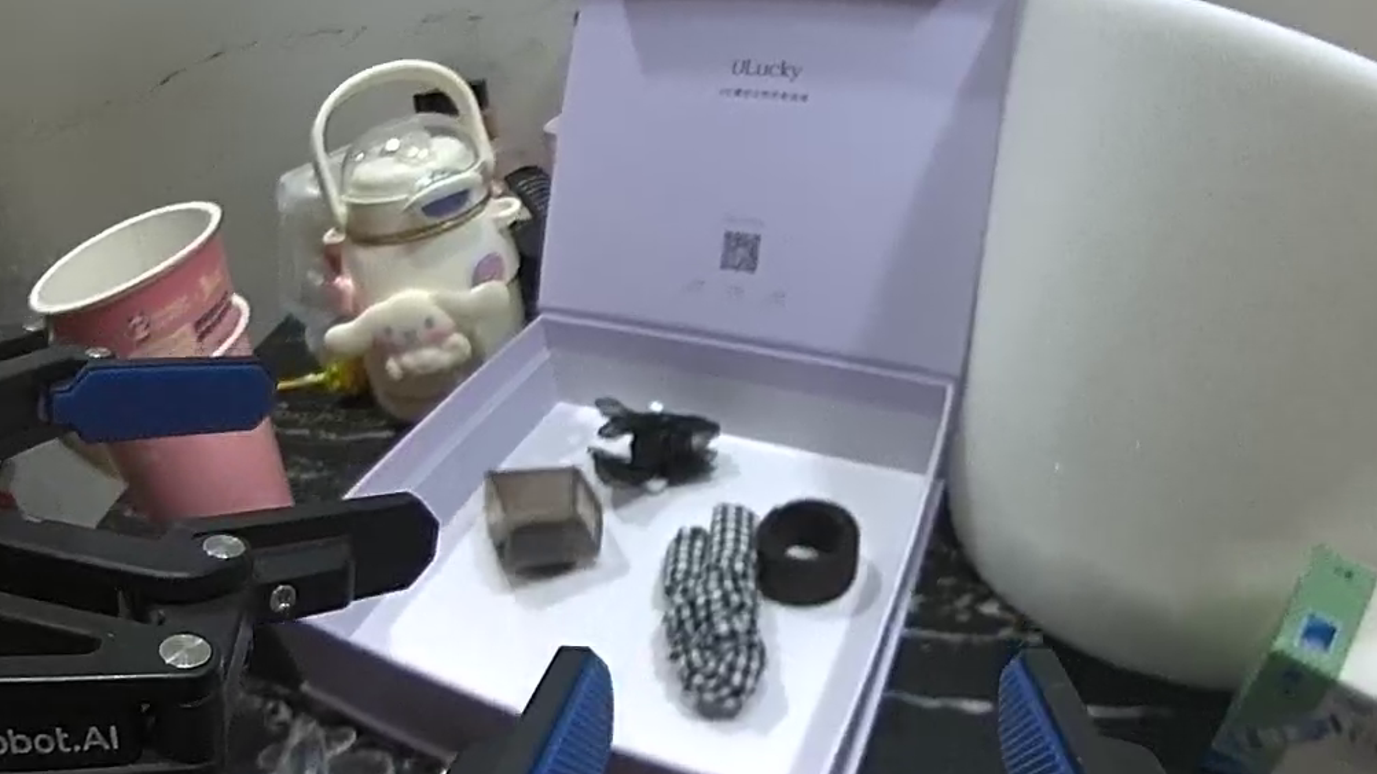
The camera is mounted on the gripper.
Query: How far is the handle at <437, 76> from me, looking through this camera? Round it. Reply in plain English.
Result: The distance from the camera to the handle at <437, 76> is 39 cm.
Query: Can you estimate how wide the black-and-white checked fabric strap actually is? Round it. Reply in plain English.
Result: The real width of the black-and-white checked fabric strap is roughly 4 cm.
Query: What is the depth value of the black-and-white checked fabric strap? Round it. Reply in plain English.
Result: The z-distance from the camera to the black-and-white checked fabric strap is 31 cm.
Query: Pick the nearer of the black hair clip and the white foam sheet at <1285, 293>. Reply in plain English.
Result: Depth-wise, of the black hair clip and the white foam sheet at <1285, 293>, the nearer is the white foam sheet.
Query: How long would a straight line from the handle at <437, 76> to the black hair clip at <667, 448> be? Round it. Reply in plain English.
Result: As the crow flies, the handle at <437, 76> to the black hair clip at <667, 448> is 24 cm.
